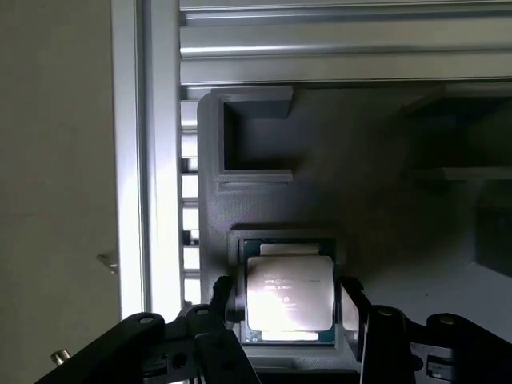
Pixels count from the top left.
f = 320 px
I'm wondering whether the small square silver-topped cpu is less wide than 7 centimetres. Yes
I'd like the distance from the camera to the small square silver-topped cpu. ~15.0 centimetres
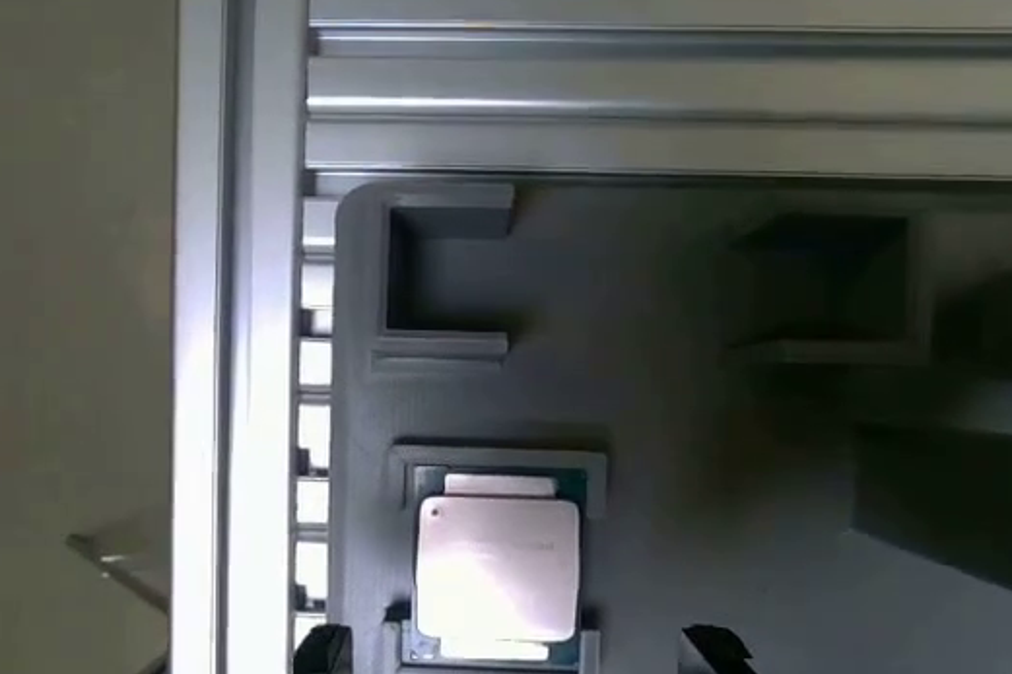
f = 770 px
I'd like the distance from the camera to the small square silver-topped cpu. ~19.5 centimetres
